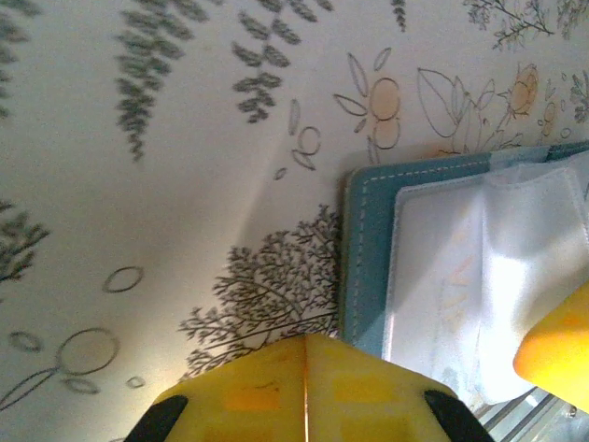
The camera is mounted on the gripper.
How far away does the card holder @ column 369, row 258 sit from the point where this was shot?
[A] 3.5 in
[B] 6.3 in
A
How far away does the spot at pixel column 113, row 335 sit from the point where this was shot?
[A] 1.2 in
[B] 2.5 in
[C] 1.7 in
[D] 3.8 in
B
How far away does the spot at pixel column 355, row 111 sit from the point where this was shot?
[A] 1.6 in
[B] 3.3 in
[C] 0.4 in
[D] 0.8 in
B
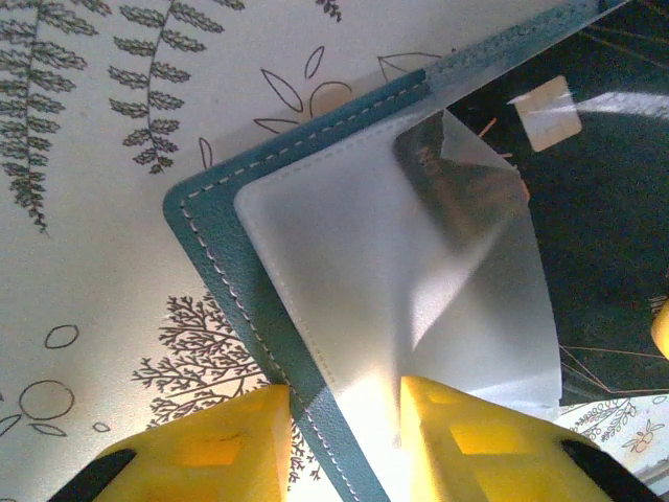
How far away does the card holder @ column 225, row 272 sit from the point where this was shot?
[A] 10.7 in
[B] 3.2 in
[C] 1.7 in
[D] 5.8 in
B
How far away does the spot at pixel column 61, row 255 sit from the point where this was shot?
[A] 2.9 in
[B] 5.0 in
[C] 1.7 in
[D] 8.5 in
A
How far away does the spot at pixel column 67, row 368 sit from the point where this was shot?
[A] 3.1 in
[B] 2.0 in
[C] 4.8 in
A
